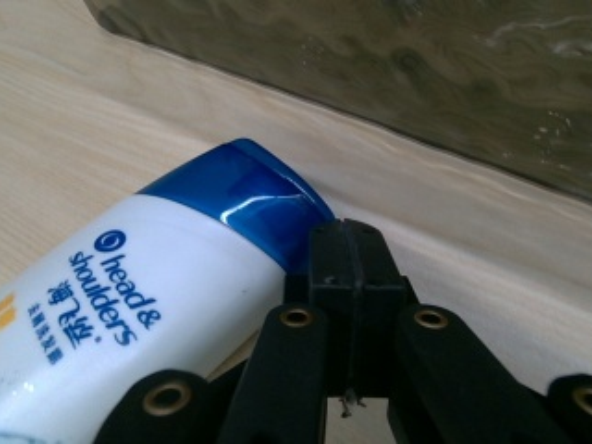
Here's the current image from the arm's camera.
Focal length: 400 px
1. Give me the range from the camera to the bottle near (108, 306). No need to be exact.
4 inches.
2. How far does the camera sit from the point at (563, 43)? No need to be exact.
Somewhere near 3 inches.
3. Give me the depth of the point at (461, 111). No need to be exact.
Roughly 5 inches.
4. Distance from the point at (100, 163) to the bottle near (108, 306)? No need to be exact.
Roughly 3 inches in a straight line.
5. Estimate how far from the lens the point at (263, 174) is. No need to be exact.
The point at (263, 174) sits about 5 inches away.
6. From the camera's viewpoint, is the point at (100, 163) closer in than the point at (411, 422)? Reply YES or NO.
NO
